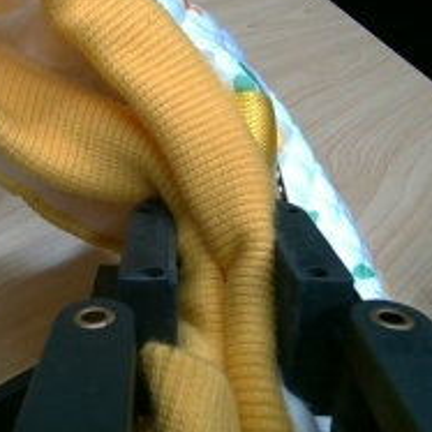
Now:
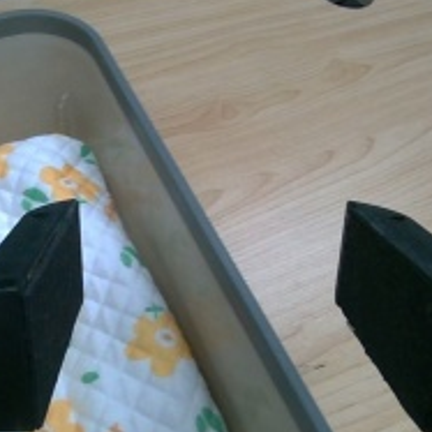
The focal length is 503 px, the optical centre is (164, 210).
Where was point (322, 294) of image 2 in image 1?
out of view
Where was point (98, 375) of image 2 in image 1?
out of view
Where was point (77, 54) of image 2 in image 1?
out of view
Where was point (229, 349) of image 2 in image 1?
out of view
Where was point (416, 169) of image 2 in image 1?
hidden
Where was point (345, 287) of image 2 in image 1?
on the gripper
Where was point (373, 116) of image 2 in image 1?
hidden
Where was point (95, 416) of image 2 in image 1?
out of view
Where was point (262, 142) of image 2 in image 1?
out of view
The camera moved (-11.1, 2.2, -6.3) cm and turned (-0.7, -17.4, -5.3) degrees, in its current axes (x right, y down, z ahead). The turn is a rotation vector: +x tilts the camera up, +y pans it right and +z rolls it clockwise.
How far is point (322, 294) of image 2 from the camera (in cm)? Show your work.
In image 1: out of view, so can't triangulate
Depth ≈ 27.1 cm
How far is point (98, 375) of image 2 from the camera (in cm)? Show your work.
In image 1: out of view, so can't triangulate
Depth ≈ 20.9 cm
